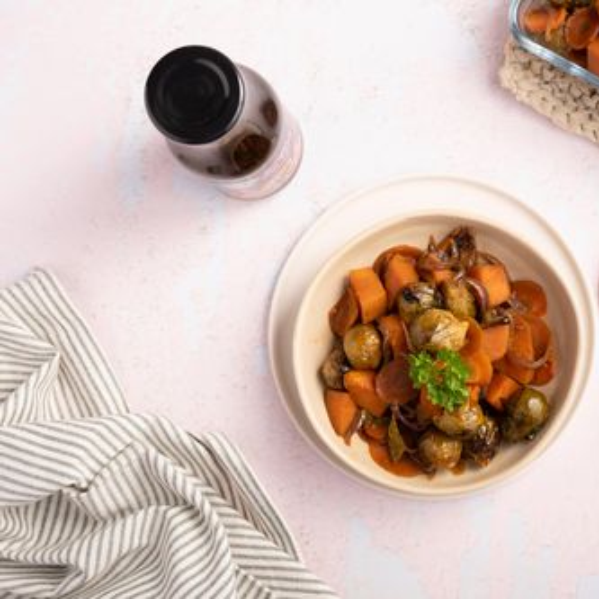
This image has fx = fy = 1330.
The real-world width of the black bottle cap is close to 6 centimetres.
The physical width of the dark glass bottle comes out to 7 centimetres.
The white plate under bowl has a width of 21 centimetres.
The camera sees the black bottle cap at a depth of 78 centimetres.
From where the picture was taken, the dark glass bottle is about 78 centimetres away.
